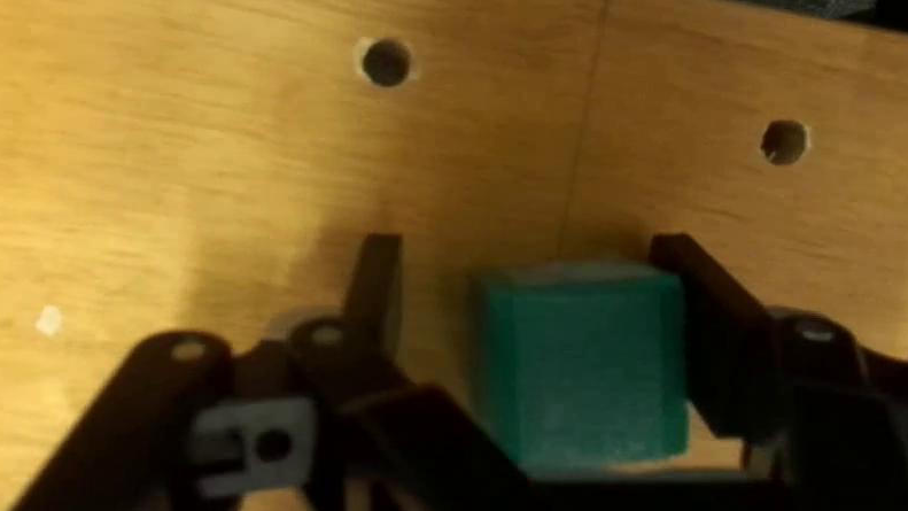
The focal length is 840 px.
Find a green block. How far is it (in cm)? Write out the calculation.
Location: (581, 368)
Opposite edges: (476, 370), (681, 364)
Apparent size = sqrt((681 - 476)**2 + (370 - 364)**2) = 205 px
Real size ~ 3.6 cm
Distance from the camera = focal length * real size / apparent size = 840 * 3.6 / 205 = 14.8 cm
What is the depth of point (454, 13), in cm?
16.4
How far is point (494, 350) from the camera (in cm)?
14.8
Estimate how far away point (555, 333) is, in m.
0.14
